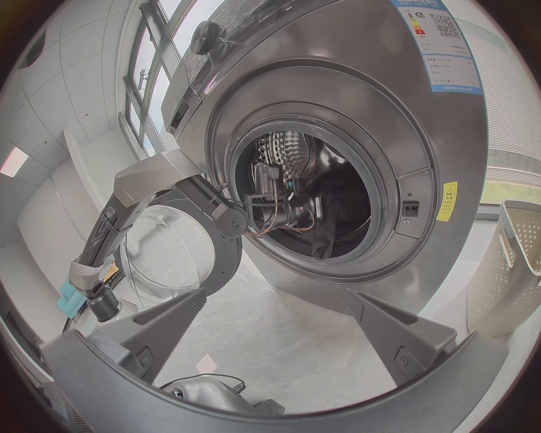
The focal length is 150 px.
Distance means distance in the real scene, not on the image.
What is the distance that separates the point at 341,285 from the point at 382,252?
6.52 inches

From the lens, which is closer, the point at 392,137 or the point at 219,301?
the point at 392,137

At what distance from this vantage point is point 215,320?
24.07 inches

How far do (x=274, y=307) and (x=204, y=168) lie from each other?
0.596 metres

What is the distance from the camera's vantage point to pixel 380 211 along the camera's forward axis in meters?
0.172

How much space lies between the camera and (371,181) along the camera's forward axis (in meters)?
0.157

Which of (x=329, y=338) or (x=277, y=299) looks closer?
(x=329, y=338)

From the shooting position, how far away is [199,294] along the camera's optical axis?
8.3cm

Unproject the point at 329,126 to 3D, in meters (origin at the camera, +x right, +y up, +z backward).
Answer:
(0.068, 0.104, -0.147)

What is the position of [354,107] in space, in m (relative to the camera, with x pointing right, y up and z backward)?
(0.087, 0.113, -0.117)

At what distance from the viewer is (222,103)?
194 millimetres

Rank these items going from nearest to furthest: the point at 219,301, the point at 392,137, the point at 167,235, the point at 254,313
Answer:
the point at 392,137 < the point at 167,235 < the point at 254,313 < the point at 219,301

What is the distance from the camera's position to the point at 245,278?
792 millimetres

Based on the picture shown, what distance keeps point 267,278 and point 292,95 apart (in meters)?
0.631

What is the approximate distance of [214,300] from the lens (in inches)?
28.71

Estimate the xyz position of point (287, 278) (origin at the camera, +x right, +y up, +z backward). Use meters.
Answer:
(0.060, -0.221, -0.492)

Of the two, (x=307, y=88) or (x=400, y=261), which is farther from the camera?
(x=400, y=261)

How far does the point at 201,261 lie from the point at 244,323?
0.391 m

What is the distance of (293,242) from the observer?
38.6 cm

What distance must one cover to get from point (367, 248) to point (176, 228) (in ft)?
1.413

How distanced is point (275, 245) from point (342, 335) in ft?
1.303

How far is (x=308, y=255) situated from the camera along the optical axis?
1.150 feet

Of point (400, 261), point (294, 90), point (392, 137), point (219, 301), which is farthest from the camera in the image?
point (219, 301)
